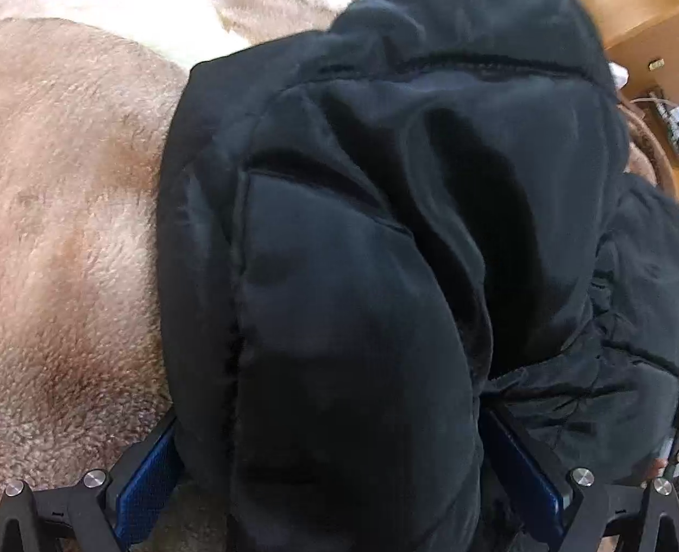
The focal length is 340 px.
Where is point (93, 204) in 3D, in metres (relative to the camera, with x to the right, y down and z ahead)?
(-0.071, -0.023, 0.077)

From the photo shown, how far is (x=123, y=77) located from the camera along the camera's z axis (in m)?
0.086

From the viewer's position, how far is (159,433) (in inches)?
2.93

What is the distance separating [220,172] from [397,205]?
1.64 inches

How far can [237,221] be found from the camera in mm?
69

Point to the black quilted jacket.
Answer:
(397, 254)

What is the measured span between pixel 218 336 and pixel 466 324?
5.8 centimetres

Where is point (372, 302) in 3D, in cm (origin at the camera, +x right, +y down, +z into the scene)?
(0.6, 0.5, 6.3)

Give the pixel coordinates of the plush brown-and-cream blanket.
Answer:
(33,232)

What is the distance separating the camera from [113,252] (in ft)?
0.261

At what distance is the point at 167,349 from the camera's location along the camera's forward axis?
7.6 centimetres

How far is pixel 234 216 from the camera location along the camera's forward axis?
0.230ft

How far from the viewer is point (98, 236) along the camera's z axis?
0.077 metres

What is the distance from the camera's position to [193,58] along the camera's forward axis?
0.105m

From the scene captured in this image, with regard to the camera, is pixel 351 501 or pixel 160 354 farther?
pixel 160 354

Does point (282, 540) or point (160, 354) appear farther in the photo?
point (160, 354)

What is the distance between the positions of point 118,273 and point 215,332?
0.039 metres

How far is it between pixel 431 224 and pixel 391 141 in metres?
0.020
